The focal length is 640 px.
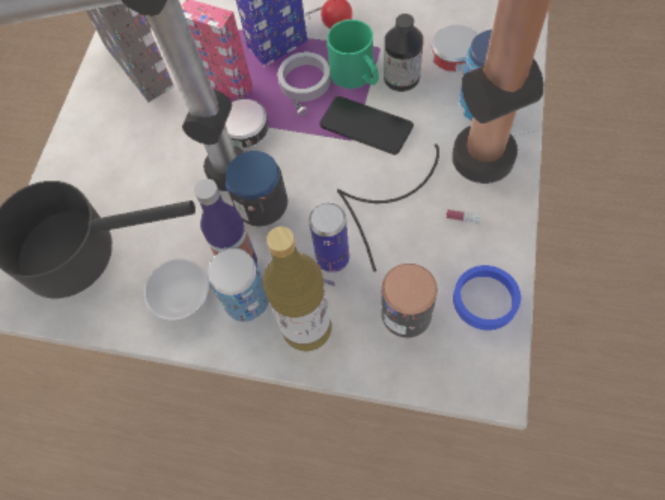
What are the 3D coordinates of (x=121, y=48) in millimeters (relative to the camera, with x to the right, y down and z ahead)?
(-356, -339, 1054)

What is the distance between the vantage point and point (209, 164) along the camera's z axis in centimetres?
106.9

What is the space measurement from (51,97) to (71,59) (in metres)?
0.168

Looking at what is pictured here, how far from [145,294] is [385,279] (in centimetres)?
37.8

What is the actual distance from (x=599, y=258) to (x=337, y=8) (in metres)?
1.018

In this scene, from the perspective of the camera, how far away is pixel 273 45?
45.97 inches

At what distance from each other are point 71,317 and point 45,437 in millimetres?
808

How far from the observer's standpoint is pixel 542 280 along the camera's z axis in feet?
5.715

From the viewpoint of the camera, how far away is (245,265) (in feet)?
2.912

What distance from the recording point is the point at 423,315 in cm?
87.9

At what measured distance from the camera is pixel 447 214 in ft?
3.369

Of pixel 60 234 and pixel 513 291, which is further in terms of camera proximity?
pixel 60 234

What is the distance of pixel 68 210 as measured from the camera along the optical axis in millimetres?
1082

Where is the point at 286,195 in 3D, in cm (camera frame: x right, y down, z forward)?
(-7.5, -9.0, 104.6)

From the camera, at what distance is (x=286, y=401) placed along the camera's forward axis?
5.387 feet
